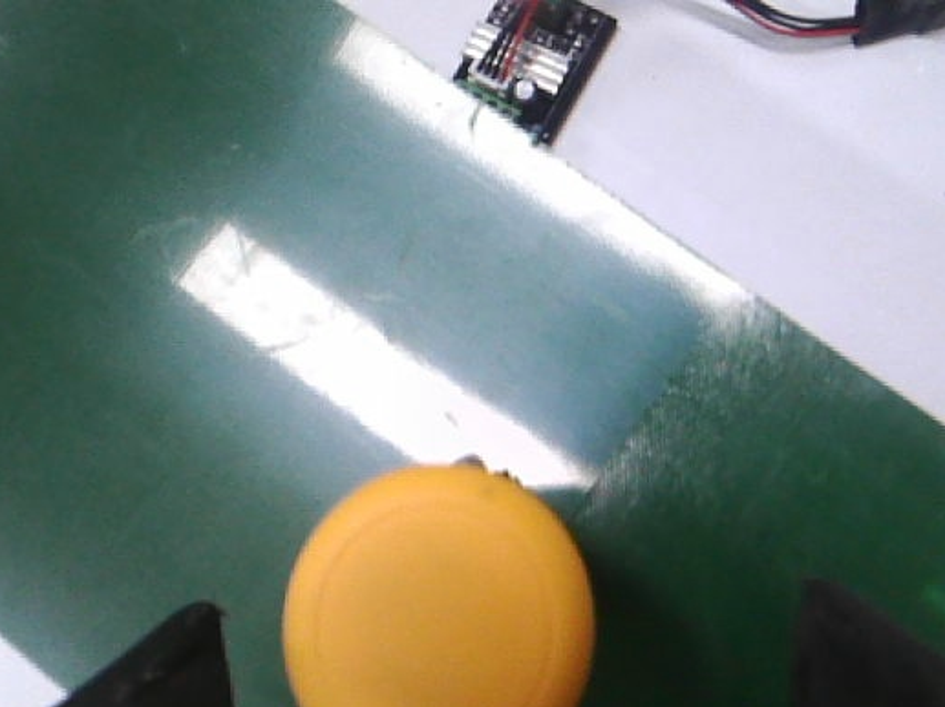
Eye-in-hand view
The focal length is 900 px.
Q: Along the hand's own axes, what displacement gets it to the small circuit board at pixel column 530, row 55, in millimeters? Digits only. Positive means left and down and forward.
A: [-4, -77, 178]
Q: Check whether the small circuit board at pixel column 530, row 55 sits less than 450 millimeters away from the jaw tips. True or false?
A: True
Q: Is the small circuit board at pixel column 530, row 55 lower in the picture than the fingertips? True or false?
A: False
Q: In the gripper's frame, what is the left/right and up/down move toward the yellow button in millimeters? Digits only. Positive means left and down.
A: [10, -12]
